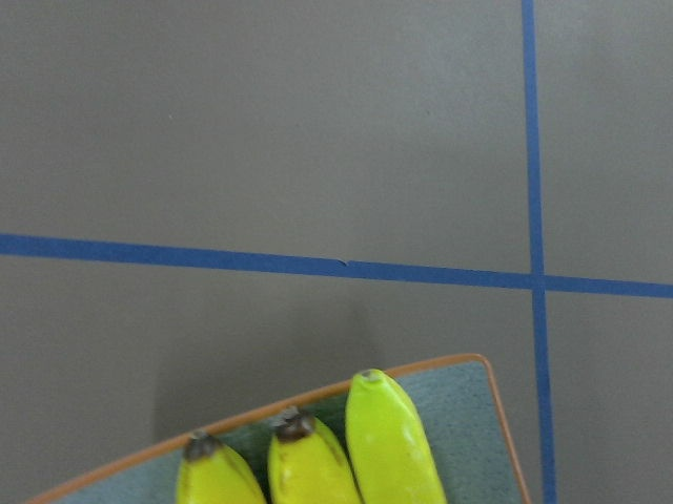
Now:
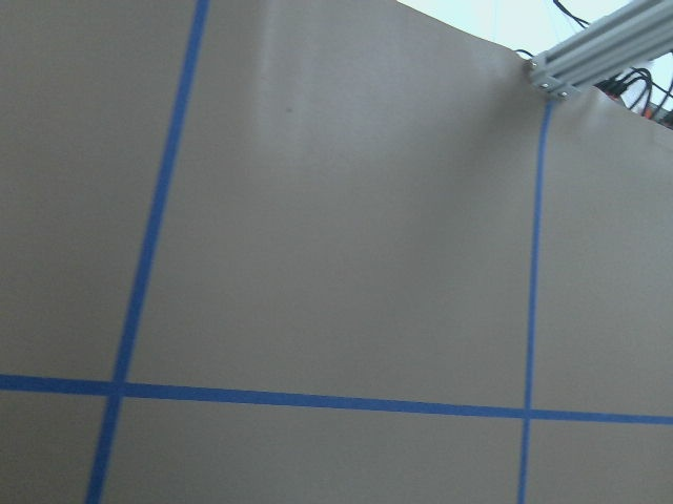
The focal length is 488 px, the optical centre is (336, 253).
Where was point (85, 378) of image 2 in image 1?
[452, 265]
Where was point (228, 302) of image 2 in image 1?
[566, 182]
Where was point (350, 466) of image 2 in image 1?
out of view
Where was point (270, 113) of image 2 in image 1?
out of view
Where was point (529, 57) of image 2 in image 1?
out of view
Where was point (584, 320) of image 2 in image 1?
out of view
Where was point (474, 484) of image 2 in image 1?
out of view
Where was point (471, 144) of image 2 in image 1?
out of view
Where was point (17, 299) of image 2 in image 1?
[378, 183]
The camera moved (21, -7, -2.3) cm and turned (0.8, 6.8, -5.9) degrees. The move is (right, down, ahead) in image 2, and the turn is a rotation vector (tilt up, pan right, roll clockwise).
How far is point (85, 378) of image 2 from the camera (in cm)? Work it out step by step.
Same point in image 1: (452, 265)
Lens distortion: small
Corrected for the turn = (452, 265) rotated by (-0.8, -6.8, 5.9) degrees = (390, 280)
Shift in x = 390 − 85 = 305 px
Pixels from centre = 390 − 336 = 54 px
Depth = (focal length × move right − pixels from centre × move ahead) / shift = (488 × 21 − 54 × (-2.3)) / 305 = (10248 − (-124.2)) / 305 = 10372.2 / 305 = 34.0 cm
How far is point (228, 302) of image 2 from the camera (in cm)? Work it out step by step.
Same point in image 1: (566, 182)
Lens distortion: small
Corrected for the turn = (566, 182) rotated by (-0.8, -6.8, 5.9) degrees = (504, 212)
Shift in x = 504 − 228 = 276 px
Pixels from centre = 504 − 336 = 168 px
Depth = (focal length × move right − pixels from centre × move ahead) / shift = (488 × 21 − 168 × (-2.3)) / 276 = (10248 − (-386.4)) / 276 = 10634.4 / 276 = 38.5 cm
